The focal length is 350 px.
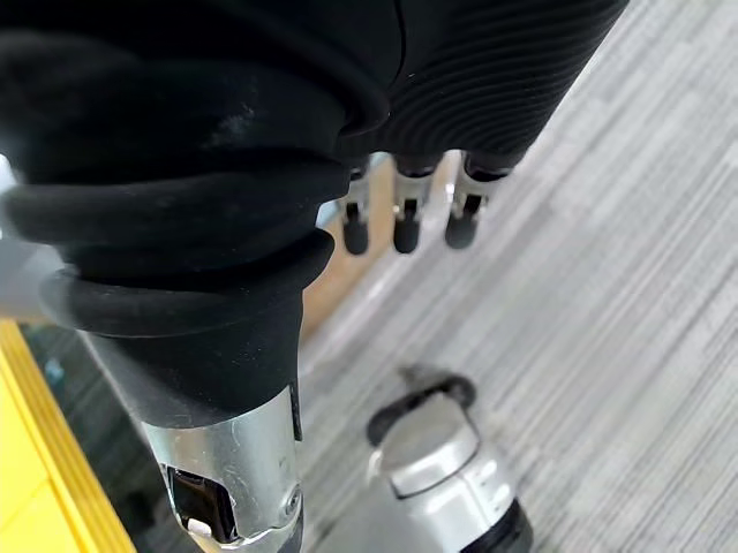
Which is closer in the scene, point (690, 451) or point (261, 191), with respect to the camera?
point (261, 191)

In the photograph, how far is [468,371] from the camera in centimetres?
56.8

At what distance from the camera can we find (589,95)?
1.997ft

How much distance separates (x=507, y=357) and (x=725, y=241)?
37.7 centimetres

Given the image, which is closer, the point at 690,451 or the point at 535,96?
the point at 535,96

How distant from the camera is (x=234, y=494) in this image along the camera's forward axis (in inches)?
3.57

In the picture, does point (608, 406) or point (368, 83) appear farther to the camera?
point (608, 406)

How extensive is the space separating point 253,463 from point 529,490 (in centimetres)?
57.3

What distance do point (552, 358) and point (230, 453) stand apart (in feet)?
1.891

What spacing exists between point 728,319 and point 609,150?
12.51 inches

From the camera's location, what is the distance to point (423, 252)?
24.27 inches

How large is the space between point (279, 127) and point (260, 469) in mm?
82

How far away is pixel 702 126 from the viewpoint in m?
0.560

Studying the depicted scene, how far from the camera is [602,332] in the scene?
54.0cm

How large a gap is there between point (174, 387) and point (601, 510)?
644mm

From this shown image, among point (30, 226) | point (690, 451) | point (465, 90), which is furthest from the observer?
point (690, 451)

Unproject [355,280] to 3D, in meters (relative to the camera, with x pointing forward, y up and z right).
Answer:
(0.636, 0.018, -0.006)

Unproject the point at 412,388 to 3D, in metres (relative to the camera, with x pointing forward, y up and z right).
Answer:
(0.579, -0.165, 0.088)

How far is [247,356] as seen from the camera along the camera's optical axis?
0.077 meters

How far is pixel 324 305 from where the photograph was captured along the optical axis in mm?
636

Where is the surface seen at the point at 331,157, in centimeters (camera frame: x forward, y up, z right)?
(7.0, 2.7, -0.6)

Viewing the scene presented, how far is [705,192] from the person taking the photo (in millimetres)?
544

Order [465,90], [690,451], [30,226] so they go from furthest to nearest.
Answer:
[690,451] → [465,90] → [30,226]
